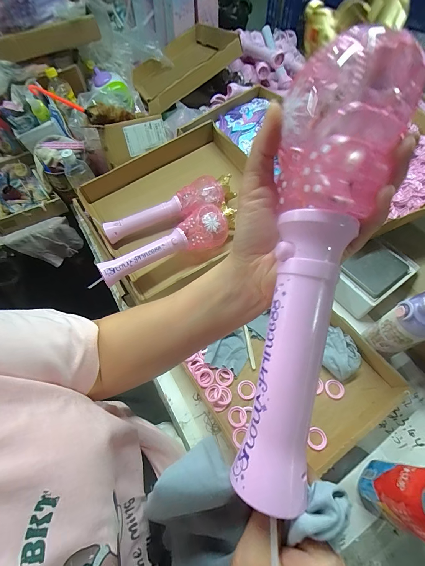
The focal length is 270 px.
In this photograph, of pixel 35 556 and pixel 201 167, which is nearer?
pixel 35 556

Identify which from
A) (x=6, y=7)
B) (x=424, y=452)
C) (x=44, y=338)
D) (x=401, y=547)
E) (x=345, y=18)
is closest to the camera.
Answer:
(x=345, y=18)

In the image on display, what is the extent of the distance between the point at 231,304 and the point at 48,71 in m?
1.007

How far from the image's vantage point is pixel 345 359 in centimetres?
56.6

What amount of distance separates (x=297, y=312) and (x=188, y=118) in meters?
0.950

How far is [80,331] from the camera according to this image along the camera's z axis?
0.262 meters

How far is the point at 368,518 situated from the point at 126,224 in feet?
2.376

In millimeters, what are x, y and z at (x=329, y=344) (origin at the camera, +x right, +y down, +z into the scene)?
(248, 131, 590)

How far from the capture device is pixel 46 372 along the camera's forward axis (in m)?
0.217

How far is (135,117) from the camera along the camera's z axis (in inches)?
30.77

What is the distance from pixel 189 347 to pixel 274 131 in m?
0.186

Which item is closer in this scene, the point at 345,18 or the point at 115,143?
the point at 345,18

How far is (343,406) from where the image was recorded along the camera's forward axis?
0.557 metres

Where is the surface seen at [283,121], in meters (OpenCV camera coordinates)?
(0.045, -0.103, 0.178)

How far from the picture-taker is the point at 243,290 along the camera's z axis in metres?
0.213

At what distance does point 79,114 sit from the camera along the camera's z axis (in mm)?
770

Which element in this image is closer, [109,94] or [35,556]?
[35,556]

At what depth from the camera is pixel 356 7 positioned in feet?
0.535

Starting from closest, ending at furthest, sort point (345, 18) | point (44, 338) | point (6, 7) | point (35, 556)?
point (35, 556), point (345, 18), point (44, 338), point (6, 7)

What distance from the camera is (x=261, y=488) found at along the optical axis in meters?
0.162

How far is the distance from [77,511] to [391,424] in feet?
1.957

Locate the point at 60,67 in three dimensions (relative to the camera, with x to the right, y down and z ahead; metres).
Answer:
(-0.483, -0.683, 0.853)

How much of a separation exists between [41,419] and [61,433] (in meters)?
0.017
